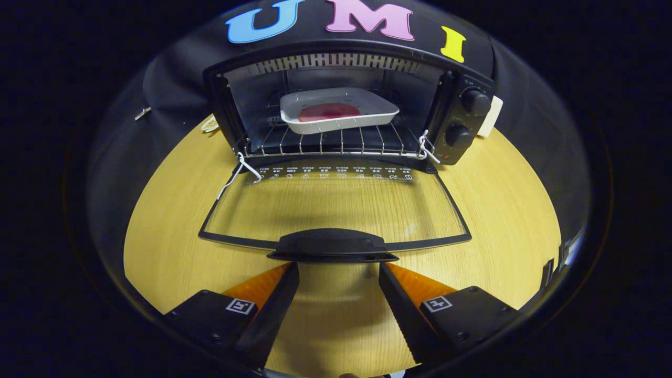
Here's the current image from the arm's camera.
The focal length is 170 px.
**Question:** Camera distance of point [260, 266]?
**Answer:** Maybe 15.7 cm.

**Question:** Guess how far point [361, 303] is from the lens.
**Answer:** It's roughly 13.3 cm from the lens.

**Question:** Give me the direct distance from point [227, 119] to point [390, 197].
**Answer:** 24.0 cm

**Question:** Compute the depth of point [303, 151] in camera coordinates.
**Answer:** Roughly 20.9 cm from the viewpoint.

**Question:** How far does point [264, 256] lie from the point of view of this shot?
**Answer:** 16.6 cm or so.

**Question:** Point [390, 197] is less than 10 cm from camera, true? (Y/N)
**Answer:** N

